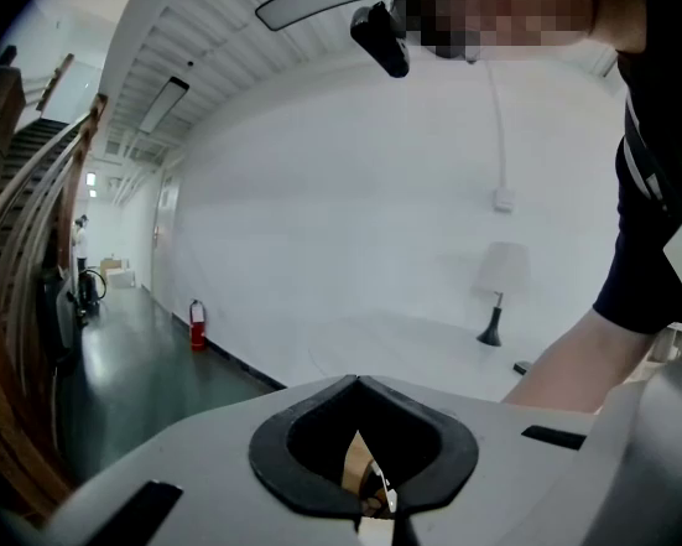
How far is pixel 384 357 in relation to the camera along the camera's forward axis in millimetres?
424

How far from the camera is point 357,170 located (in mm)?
904

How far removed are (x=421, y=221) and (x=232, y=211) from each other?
1.328m

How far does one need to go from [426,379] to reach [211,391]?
4.545 ft

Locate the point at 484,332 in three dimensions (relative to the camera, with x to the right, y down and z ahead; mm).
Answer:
(529, 215, 563)

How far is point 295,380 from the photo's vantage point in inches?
42.56

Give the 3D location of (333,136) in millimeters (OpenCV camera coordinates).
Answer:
(-50, -785, 959)

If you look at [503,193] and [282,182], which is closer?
[503,193]

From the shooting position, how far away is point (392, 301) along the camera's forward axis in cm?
83.4

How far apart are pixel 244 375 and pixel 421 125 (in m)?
1.961

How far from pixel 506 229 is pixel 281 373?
1.483 meters

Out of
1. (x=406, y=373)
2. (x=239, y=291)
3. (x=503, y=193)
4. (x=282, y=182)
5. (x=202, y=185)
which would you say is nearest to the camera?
(x=406, y=373)

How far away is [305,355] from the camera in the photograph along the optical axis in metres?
1.042

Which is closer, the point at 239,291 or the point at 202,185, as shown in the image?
the point at 239,291

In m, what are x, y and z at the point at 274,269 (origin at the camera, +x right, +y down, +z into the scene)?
(-0.411, -0.025, 1.126)

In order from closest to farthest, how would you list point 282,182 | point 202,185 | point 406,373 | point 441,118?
point 406,373 → point 441,118 → point 282,182 → point 202,185

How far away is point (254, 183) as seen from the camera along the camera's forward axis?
3.988 feet

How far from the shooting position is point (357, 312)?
0.907m

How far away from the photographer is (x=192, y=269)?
160.2 cm

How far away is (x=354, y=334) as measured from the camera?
1.778 feet

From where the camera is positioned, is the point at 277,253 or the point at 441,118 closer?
the point at 441,118

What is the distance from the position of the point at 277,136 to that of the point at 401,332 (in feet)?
4.697

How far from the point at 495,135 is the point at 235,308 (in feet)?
6.221
